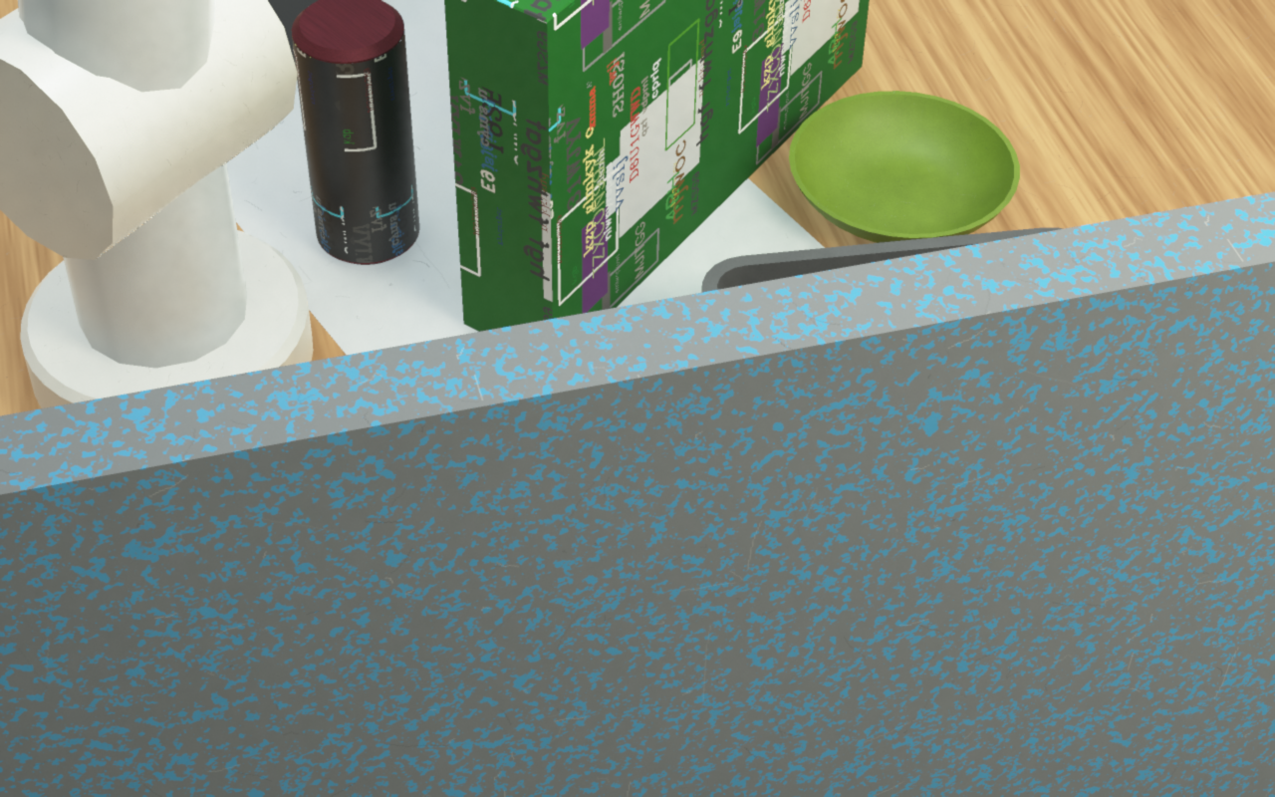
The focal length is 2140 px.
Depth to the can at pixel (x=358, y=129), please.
about 101.9 centimetres
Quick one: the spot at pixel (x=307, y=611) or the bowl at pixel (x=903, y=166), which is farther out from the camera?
the bowl at pixel (x=903, y=166)
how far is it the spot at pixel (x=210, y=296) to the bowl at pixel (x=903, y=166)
about 38.5 centimetres
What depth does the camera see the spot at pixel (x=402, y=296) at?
about 107.0 centimetres
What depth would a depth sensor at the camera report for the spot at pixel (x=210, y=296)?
about 97.0 centimetres
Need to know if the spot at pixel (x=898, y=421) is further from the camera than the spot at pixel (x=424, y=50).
no
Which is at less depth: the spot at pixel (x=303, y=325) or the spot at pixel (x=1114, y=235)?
the spot at pixel (x=1114, y=235)
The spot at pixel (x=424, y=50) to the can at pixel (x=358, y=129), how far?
about 20.7 centimetres
